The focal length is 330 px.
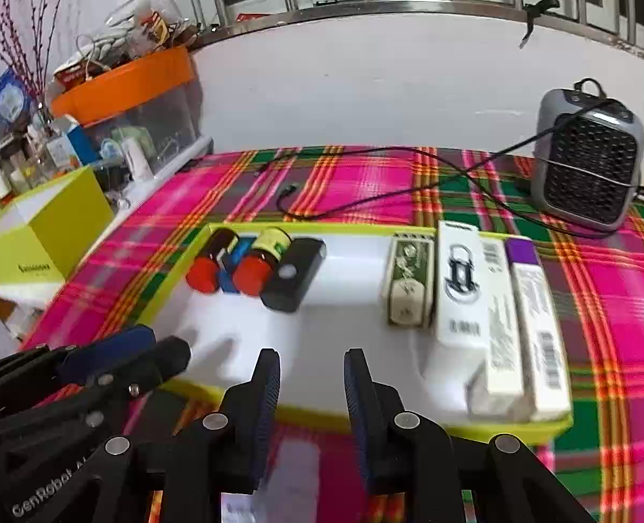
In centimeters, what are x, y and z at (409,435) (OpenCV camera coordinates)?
(2.2, 4.3, 7.1)

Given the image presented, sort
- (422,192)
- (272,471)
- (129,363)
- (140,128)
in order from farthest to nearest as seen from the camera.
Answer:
(140,128), (422,192), (272,471), (129,363)

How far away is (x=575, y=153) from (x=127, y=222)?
552 mm

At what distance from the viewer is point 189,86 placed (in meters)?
0.60

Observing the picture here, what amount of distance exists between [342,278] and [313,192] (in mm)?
152

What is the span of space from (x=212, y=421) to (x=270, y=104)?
650 millimetres

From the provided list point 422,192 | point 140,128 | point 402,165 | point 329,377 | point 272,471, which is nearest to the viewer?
point 272,471

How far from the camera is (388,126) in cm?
59.3

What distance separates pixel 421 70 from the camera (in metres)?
0.51

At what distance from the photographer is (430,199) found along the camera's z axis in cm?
33.3

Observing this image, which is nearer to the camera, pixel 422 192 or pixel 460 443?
pixel 460 443

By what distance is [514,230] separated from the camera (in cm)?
27.8

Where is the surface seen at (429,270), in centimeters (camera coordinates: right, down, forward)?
(7.0, 0.6, 20.9)

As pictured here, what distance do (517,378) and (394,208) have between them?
22.1 cm

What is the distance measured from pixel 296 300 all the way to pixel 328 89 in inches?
19.45

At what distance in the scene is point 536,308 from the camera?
167 mm

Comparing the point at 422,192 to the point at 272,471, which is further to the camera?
the point at 422,192

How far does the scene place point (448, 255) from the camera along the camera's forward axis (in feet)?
0.66

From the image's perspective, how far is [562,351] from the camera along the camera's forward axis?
14.3 centimetres

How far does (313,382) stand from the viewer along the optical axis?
0.645 ft

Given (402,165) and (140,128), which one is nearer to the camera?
(402,165)

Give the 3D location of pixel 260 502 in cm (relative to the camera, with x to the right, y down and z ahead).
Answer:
(-3.3, 13.0, 14.1)

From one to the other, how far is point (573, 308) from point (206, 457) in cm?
26.3
